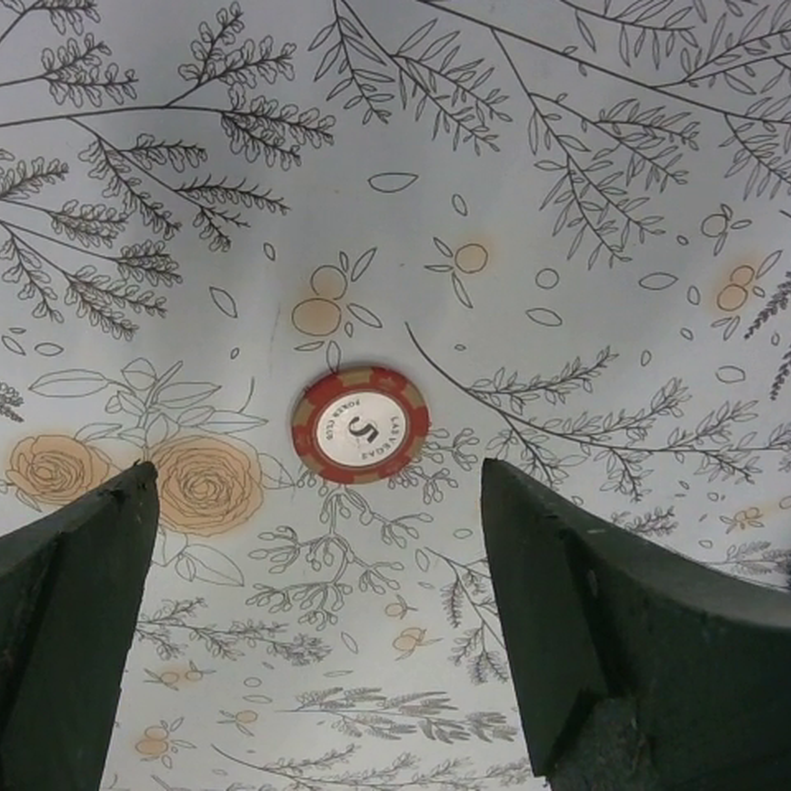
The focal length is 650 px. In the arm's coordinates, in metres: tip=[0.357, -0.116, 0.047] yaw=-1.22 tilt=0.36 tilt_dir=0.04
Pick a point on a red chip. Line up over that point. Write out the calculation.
Red chip: at (361, 422)
Where the gripper would land: (303, 403)
Gap right in the image ≈ 0.016 m
Gap up in the image ≈ -0.008 m
Image right, in the arm's axes = (cos(yaw), sin(yaw)) = (cos(-1.22), sin(-1.22)) = (0.344, -0.939)
Image up, in the arm's axes = (-sin(yaw), cos(yaw)) = (0.939, 0.344)
Move = gap right × image right + gap up × image up = 0.016 × (0.344, -0.939) + (-0.008) × (0.939, 0.344) = (-0.002, -0.018) m
Goal = tip + move = (0.357, -0.116) + (-0.002, -0.018) = (0.355, -0.134) m
Distance to move = √((-0.002)² + (-0.018)²) = 0.018 m
Already lined up (within 0.02 m)? 0.018 < 0.02, so yes
